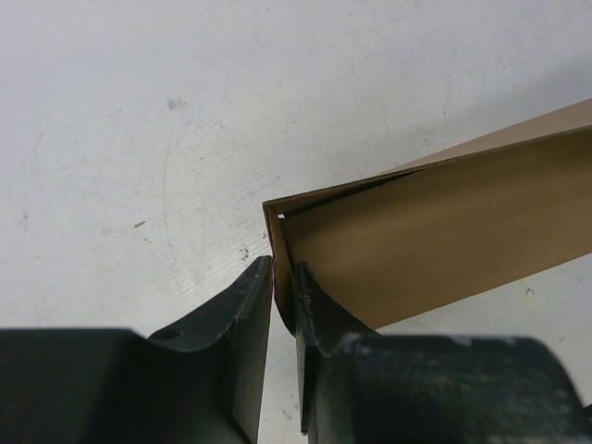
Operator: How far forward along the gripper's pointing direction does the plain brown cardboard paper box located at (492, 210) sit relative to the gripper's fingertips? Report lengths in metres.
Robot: 0.031
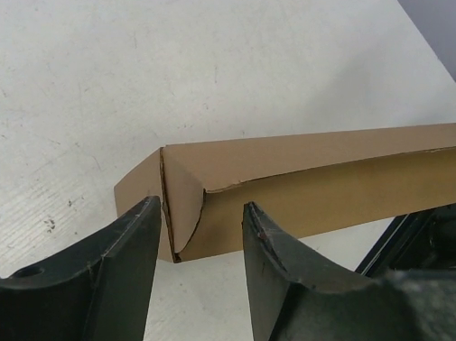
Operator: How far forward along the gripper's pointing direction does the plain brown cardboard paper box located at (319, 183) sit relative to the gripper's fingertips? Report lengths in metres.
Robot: 0.056
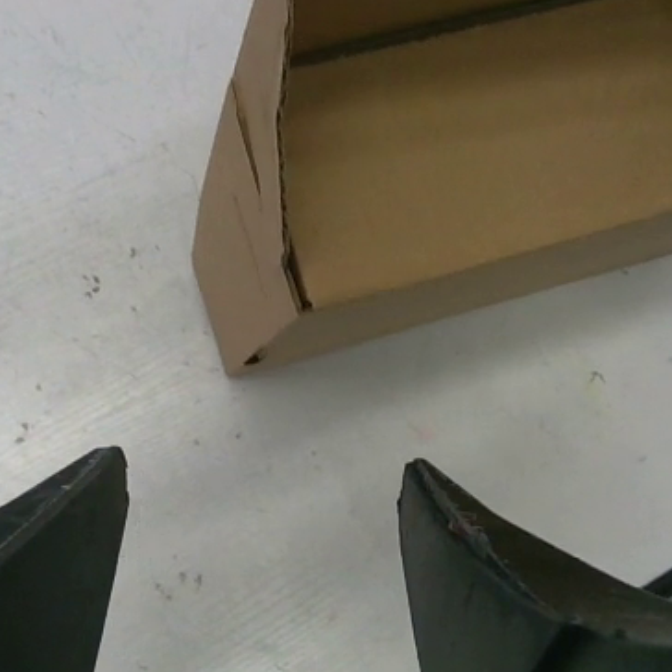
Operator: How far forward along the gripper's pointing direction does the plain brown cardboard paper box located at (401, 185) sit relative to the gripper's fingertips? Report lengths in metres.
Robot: 0.078
